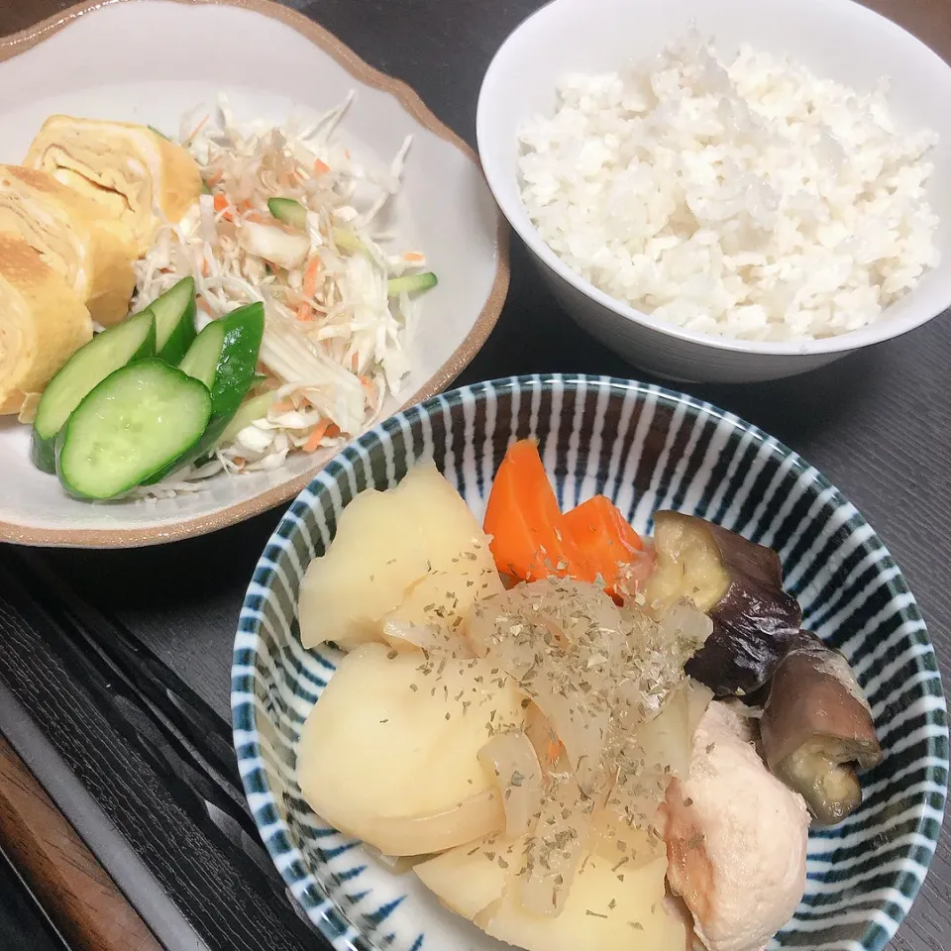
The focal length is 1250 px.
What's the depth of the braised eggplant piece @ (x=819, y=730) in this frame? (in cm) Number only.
24.6

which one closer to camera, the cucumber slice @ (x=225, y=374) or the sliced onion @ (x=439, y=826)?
sliced onion

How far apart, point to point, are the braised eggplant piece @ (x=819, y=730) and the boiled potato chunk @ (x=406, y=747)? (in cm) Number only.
8.2

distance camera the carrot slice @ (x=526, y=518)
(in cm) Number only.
28.1

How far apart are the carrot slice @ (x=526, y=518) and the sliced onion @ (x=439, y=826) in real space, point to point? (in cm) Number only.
7.6

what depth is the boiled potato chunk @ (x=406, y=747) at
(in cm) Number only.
24.1

